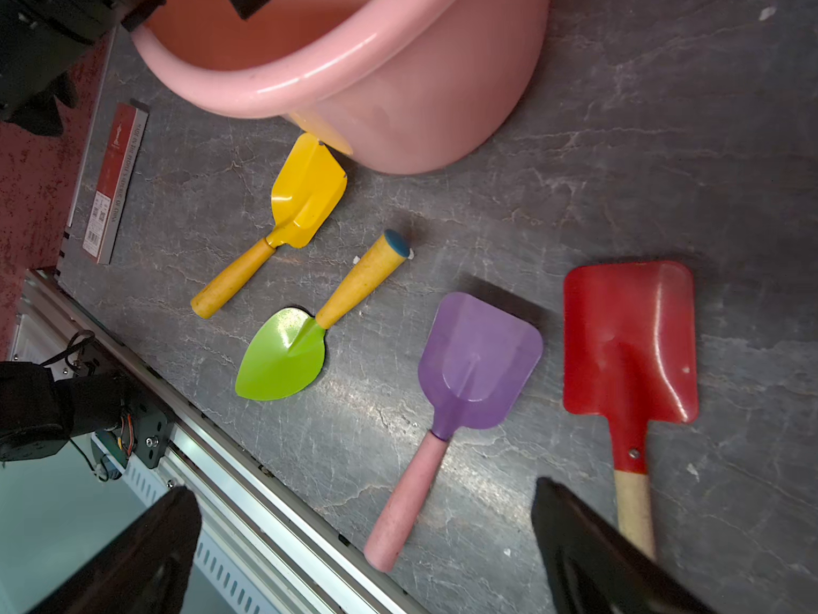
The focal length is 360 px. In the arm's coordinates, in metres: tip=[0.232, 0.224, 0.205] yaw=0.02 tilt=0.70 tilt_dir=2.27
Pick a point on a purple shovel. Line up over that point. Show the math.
Purple shovel: pixel (483, 349)
Spot straight below the gripper: (484, 393)
Gap right in the image ≈ 0.001 m
Gap up in the image ≈ 0.030 m
Image right, in the arm's axes = (cos(yaw), sin(yaw)) = (cos(0.02), sin(0.02)) = (1.000, 0.020)
Image up, in the arm's axes = (-sin(yaw), cos(yaw)) = (-0.020, 1.000)
Move = gap right × image right + gap up × image up = 0.001 × (1.000, 0.020) + 0.030 × (-0.020, 1.000) = (0.000, 0.030) m
Goal = tip + move = (0.232, 0.224) + (0.000, 0.030) = (0.232, 0.254) m
Distance to move = √(0.000² + 0.030²) = 0.030 m
Lined up to begin with (within 0.02 m)? 0.030 ≥ 0.02, so no
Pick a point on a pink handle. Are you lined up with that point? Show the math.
Pink handle: pixel (391, 532)
Spot straight below the gripper: (484, 393)
Gap right in the image ≈ -0.063 m
Gap up in the image ≈ -0.097 m
Image right, in the arm's axes = (cos(yaw), sin(yaw)) = (cos(0.02), sin(0.02)) = (1.000, 0.020)
Image up, in the arm's axes = (-sin(yaw), cos(yaw)) = (-0.020, 1.000)
Move = gap right × image right + gap up × image up = -0.063 × (1.000, 0.020) + (-0.097) × (-0.020, 1.000) = (-0.061, -0.098) m
Goal = tip + move = (0.232, 0.224) + (-0.061, -0.098) = (0.171, 0.126) m
Distance to move = √((-0.061)² + (-0.098)²) = 0.115 m
Lined up (within 0.02 m)? 0.115 ≥ 0.02, so no
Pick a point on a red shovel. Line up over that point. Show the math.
Red shovel: pixel (630, 331)
Spot straight below the gripper: (484, 393)
Gap right in the image ≈ 0.088 m
Gap up in the image ≈ 0.043 m
Image right, in the arm's axes = (cos(yaw), sin(yaw)) = (cos(0.02), sin(0.02)) = (1.000, 0.020)
Image up, in the arm's axes = (-sin(yaw), cos(yaw)) = (-0.020, 1.000)
Move = gap right × image right + gap up × image up = 0.088 × (1.000, 0.020) + 0.043 × (-0.020, 1.000) = (0.087, 0.045) m
Goal = tip + move = (0.232, 0.224) + (0.087, 0.045) = (0.319, 0.269) m
Distance to move = √(0.087² + 0.045²) = 0.098 m
Lined up to begin with (within 0.02 m)? 0.098 ≥ 0.02, so no
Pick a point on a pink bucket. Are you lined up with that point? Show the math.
Pink bucket: pixel (398, 72)
Spot straight below the gripper: (484, 393)
Gap right in the image ≈ -0.010 m
Gap up in the image ≈ 0.144 m
Image right, in the arm's axes = (cos(yaw), sin(yaw)) = (cos(0.02), sin(0.02)) = (1.000, 0.020)
Image up, in the arm's axes = (-sin(yaw), cos(yaw)) = (-0.020, 1.000)
Move = gap right × image right + gap up × image up = -0.010 × (1.000, 0.020) + 0.144 × (-0.020, 1.000) = (-0.013, 0.144) m
Goal = tip + move = (0.232, 0.224) + (-0.013, 0.144) = (0.219, 0.368) m
Distance to move = √((-0.013)² + 0.144²) = 0.145 m
Lined up (within 0.02 m)? 0.145 ≥ 0.02, so no
